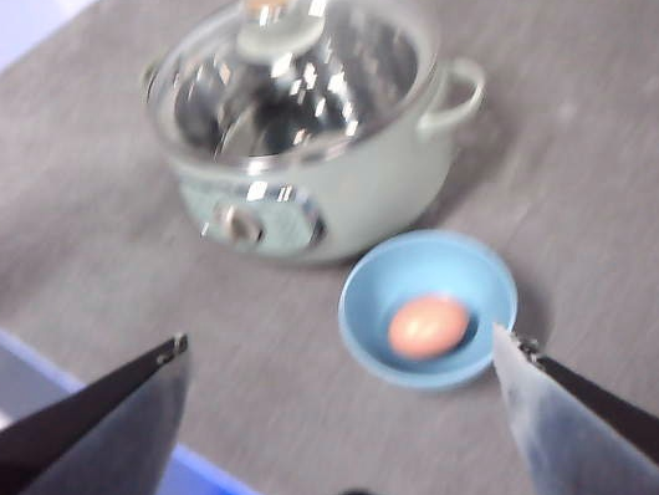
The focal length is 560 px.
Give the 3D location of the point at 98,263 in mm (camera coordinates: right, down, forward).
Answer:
(-220, 15, 547)

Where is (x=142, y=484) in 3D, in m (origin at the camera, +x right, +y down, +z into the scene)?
(-0.035, 0.044, 0.107)

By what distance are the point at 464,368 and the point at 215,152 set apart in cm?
27.8

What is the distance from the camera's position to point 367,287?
0.417 m

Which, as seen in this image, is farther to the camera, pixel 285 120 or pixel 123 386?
pixel 285 120

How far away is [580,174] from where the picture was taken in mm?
485

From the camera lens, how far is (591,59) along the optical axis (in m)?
0.565

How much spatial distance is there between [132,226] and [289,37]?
26.5 centimetres

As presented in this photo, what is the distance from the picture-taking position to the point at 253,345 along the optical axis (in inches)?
17.97

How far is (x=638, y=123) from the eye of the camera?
503 millimetres

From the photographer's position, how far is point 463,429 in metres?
0.380

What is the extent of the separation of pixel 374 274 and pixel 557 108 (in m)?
0.269

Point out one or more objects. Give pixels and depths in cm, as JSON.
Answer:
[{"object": "plate", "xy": [407, 268], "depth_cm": 42.7}]

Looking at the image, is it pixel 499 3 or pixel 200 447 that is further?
pixel 499 3

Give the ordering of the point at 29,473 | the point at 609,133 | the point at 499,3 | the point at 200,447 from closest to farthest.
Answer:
the point at 29,473 → the point at 200,447 → the point at 609,133 → the point at 499,3

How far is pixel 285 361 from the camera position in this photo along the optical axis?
17.35 inches

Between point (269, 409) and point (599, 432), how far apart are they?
1.160 feet

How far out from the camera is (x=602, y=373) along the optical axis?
382 millimetres
